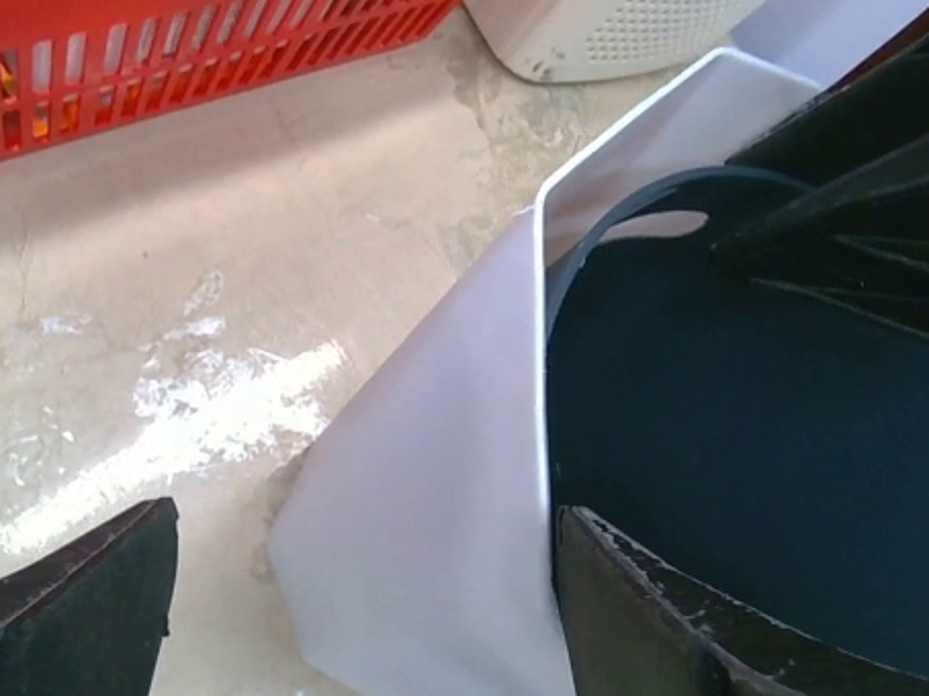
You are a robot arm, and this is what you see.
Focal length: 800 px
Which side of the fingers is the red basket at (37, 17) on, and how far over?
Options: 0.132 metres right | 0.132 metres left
0.132 metres left

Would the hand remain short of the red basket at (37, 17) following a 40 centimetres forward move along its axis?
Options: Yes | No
No

